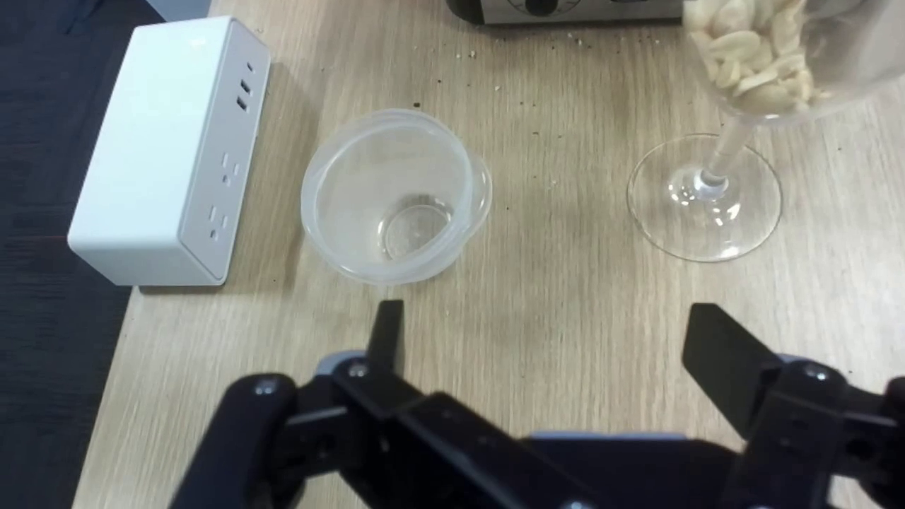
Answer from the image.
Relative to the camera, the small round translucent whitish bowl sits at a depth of 31.2 cm.
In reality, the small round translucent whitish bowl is 9.3 cm wide.
